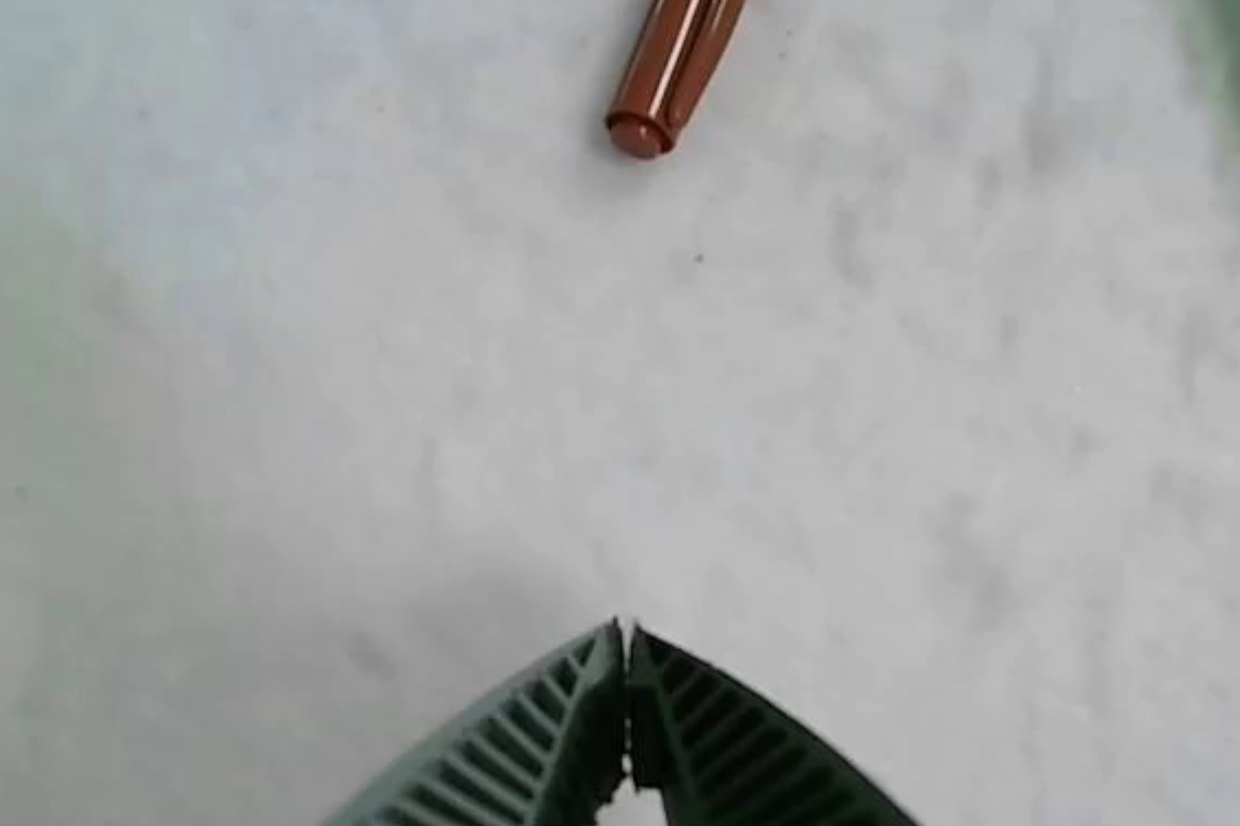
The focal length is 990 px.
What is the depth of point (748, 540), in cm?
14.4
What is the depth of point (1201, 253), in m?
0.15
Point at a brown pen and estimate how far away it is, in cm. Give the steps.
Position in the image: (682, 42)
Edges: (644, 23), (723, 54)
Apparent size = sqrt((723 - 644)^2 + (54 - 23)^2) = 85 px
Actual size: about 1.3 cm
Distance = focal length * actual size / apparent size = 990 * 1.3 / 85 = 15.1 cm
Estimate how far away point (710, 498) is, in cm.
14.6
